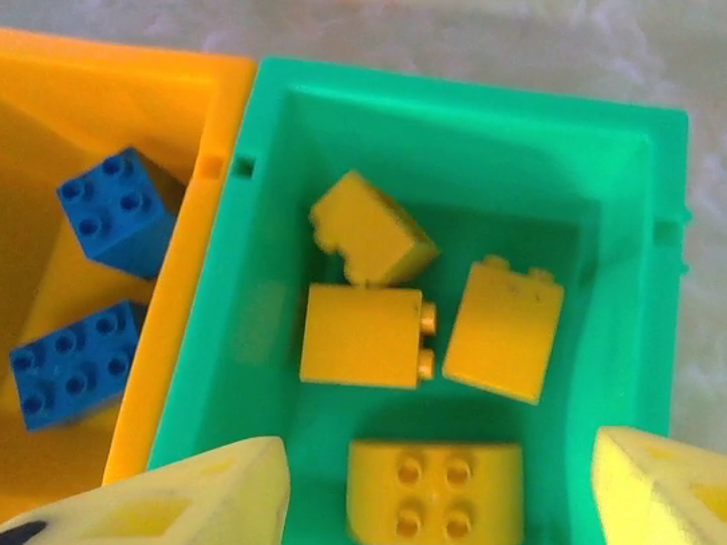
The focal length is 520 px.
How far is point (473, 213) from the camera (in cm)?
19.8
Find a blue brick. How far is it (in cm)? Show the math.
Pixel: (72, 368)
Opposite edges: (67, 325), (102, 403)
Size in pixels = √((102 − 67)² + (403 − 325)²) = 85 px
Actual size ≈ 3.1 cm
Depth = focal length × actual size / size in pixels = 520 × 3.1 / 85 = 19.0 cm
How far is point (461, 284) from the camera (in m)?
0.204
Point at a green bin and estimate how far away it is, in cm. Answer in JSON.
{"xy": [564, 185], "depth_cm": 16.7}
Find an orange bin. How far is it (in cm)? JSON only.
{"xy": [75, 98], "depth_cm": 17.4}
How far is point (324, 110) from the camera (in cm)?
15.2
